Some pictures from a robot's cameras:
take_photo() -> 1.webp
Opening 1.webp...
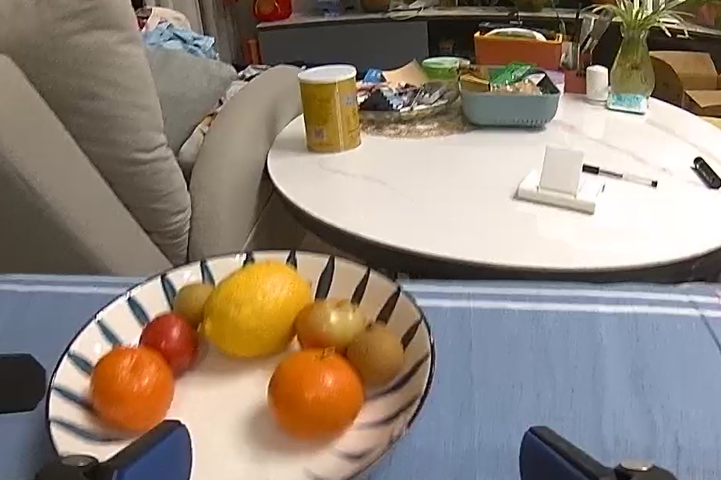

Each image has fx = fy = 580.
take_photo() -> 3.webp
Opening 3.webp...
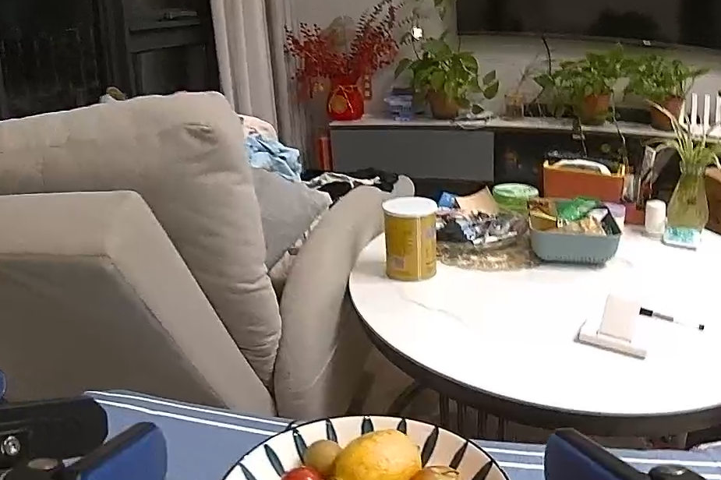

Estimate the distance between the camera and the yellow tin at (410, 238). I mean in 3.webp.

Estimated at 903 mm.

